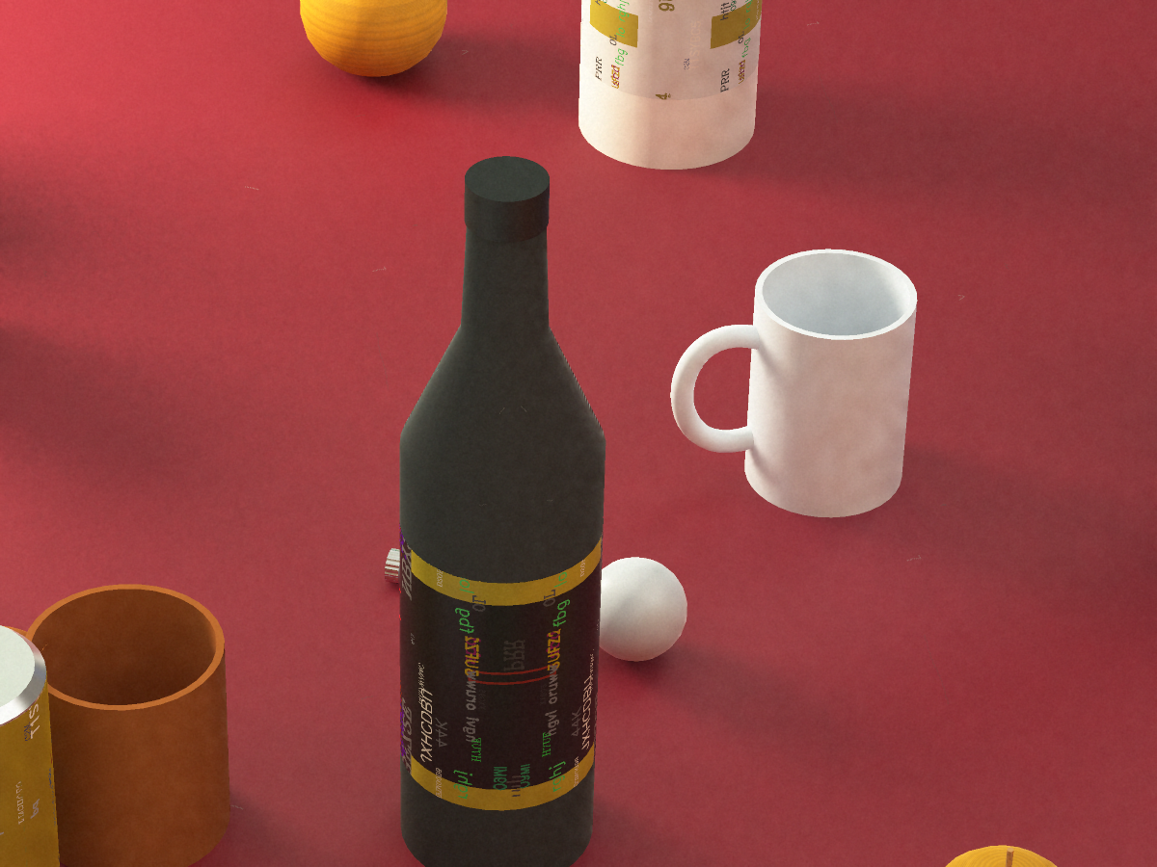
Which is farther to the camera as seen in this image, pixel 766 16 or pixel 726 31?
pixel 766 16

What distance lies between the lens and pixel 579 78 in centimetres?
203.5

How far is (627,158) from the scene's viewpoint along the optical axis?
6.613 ft

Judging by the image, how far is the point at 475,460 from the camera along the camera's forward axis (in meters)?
1.477

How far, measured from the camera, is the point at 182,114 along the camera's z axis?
2.045m

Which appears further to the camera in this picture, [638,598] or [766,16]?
[766,16]

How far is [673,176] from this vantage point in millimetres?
2009

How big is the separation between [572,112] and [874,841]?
0.558m

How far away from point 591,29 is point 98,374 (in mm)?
311

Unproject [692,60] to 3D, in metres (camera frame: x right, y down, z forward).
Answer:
(0.055, -0.180, 1.978)

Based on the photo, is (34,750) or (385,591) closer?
(34,750)

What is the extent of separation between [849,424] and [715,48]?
0.290m

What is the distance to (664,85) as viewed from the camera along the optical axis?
6.513 ft

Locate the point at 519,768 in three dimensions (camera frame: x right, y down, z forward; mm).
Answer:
(-22, 127, 1554)

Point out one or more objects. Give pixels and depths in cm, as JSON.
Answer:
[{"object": "ball", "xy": [640, 609], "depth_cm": 167.6}]

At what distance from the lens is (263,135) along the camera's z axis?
203.0cm

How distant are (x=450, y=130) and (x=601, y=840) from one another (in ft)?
1.746

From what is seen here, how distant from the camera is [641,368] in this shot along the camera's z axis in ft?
6.152
